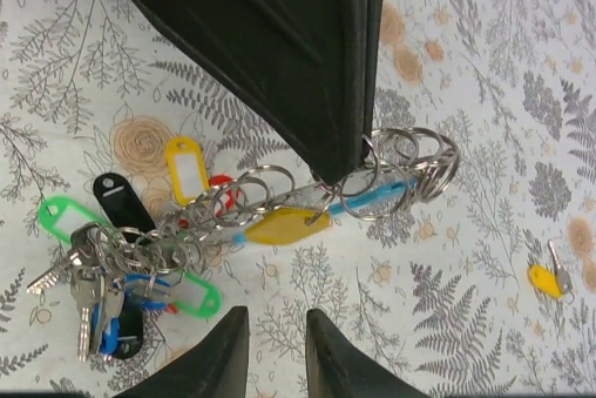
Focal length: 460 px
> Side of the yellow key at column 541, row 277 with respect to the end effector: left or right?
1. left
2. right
2
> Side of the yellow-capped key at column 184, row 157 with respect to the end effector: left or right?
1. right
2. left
2
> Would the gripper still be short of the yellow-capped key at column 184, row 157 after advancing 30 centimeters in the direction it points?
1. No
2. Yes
1
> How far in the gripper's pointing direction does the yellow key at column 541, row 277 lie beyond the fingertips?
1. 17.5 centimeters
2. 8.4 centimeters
1
